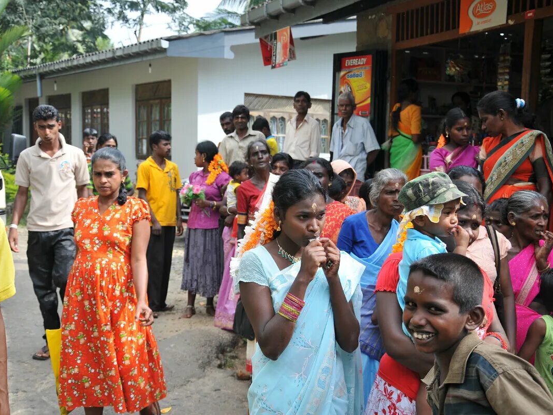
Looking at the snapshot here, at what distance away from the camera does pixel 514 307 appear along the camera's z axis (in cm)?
308

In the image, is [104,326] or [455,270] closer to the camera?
[455,270]

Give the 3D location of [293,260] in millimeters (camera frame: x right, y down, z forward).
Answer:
(75, 238, 2649)

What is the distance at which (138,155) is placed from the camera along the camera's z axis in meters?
15.3

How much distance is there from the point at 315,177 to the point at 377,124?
16.8 ft

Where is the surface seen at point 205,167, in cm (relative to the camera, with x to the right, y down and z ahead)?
(-84, -47, 695)

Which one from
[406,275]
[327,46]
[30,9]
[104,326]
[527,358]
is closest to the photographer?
[406,275]

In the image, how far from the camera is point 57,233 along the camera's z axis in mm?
5432

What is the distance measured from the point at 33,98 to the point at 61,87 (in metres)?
2.37

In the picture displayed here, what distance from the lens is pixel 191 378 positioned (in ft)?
17.0

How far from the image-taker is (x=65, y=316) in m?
3.88

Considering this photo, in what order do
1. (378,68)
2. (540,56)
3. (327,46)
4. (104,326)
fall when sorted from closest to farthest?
(104,326) → (540,56) → (378,68) → (327,46)

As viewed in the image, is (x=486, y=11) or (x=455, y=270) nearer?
(x=455, y=270)

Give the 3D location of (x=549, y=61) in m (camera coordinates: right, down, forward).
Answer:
(3.49, -1.87, 7.58)

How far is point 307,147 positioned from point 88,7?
21.3m

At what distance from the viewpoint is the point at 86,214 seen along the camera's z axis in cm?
395

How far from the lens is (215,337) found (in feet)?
19.8

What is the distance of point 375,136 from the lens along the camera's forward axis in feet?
24.6

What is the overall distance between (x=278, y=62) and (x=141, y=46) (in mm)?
4866

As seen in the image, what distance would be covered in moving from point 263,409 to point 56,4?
25.8 metres

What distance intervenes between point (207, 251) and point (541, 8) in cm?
424

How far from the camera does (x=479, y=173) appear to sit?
3.55 metres

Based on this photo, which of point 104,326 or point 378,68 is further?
point 378,68
